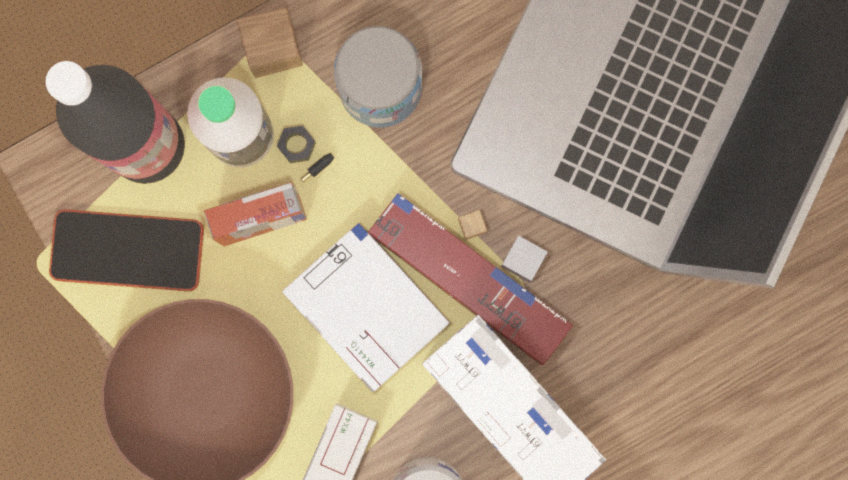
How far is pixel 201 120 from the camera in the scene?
1.194 metres

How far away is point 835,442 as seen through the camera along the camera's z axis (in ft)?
4.276

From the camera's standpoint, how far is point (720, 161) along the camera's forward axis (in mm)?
1293

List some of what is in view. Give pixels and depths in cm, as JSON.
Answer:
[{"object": "bottle", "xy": [116, 121], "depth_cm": 110.9}, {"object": "phone", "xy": [126, 250], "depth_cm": 130.8}]

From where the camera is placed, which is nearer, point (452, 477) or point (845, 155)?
point (452, 477)

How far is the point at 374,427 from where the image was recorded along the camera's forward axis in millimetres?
1266

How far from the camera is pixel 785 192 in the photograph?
1.147 metres

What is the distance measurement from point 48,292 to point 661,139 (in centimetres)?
106.0

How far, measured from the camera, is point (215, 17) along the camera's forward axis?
2.050 m

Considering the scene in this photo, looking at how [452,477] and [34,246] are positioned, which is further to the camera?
[34,246]

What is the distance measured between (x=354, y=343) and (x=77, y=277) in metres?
0.273

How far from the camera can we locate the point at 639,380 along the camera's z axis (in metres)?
1.308

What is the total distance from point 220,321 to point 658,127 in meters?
0.457

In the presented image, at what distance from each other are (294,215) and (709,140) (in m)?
0.404

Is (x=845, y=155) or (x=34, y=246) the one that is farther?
(x=34, y=246)

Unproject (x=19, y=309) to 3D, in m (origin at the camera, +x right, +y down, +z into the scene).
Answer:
(-0.594, 0.102, 2.010)

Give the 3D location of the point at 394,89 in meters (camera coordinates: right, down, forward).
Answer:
(-0.027, -0.136, 1.234)

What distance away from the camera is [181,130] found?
1320mm
